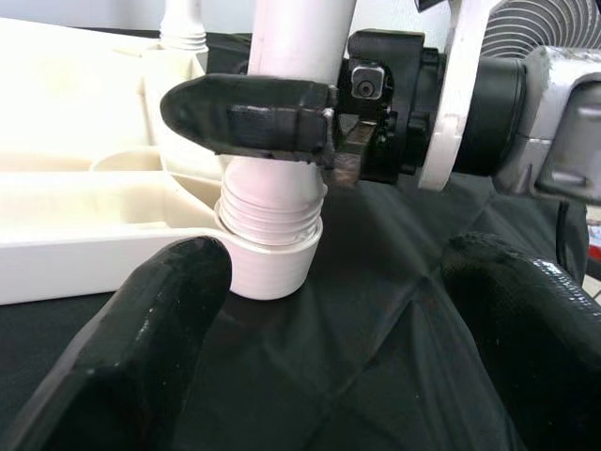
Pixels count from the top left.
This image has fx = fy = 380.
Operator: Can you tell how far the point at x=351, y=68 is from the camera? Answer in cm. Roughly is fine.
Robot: 13 centimeters
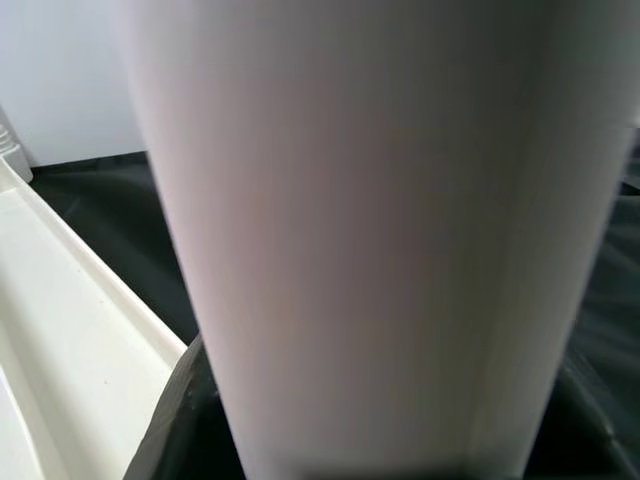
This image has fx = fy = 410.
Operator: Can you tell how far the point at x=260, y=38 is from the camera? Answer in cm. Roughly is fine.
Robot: 4 centimeters
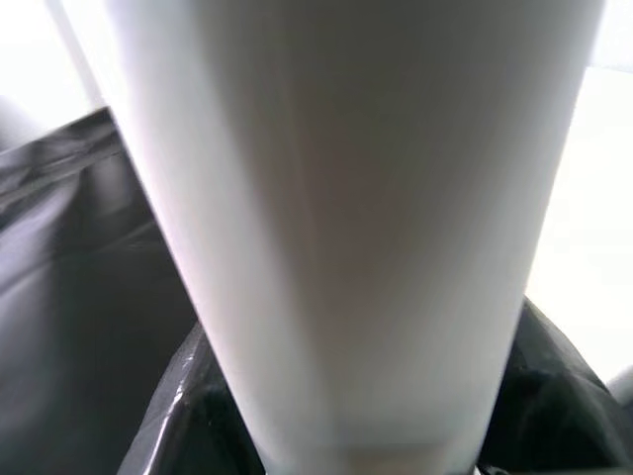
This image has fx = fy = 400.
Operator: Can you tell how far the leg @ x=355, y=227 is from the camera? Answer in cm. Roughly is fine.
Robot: 5 centimeters
